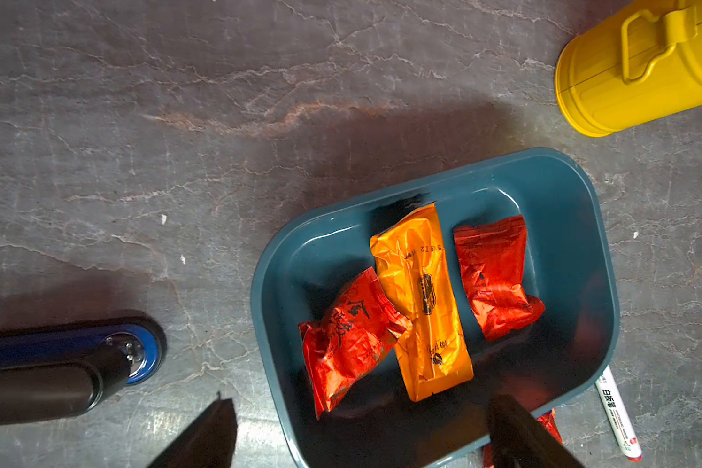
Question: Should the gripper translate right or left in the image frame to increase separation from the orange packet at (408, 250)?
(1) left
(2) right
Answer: 1

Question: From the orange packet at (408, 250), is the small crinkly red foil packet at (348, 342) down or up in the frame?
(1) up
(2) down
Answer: 2

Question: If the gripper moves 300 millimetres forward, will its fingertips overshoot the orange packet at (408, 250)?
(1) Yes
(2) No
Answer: 1

